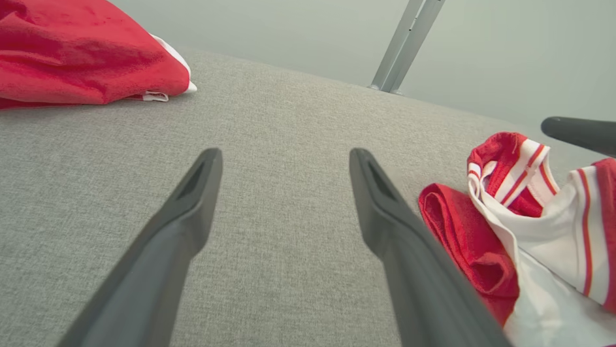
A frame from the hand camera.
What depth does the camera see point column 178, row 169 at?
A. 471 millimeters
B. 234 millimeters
B.
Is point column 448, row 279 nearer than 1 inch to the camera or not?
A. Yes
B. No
B.
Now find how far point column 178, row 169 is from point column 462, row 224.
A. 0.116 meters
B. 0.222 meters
B.
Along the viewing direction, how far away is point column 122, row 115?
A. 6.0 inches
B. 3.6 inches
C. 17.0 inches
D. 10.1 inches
D.
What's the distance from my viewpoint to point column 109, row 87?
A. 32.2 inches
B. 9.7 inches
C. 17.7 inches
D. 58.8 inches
B.
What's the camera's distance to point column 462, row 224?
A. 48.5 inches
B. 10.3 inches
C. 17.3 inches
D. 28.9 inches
B.
